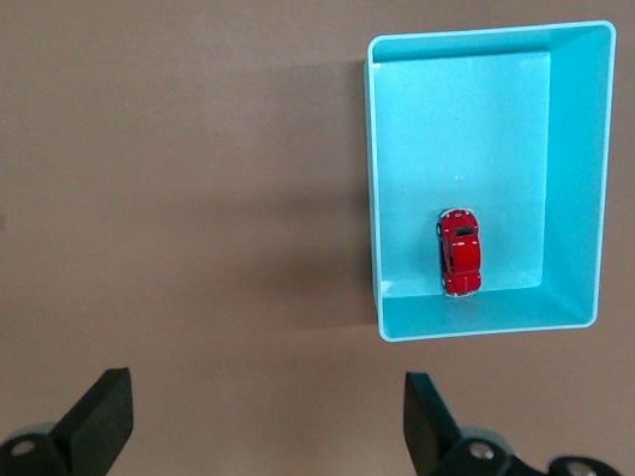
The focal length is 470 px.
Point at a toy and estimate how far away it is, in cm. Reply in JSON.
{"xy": [459, 226], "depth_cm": 55.8}
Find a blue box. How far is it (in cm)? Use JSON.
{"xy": [487, 120], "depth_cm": 56.0}
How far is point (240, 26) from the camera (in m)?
0.534
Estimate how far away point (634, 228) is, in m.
0.587
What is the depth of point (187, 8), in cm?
53.0
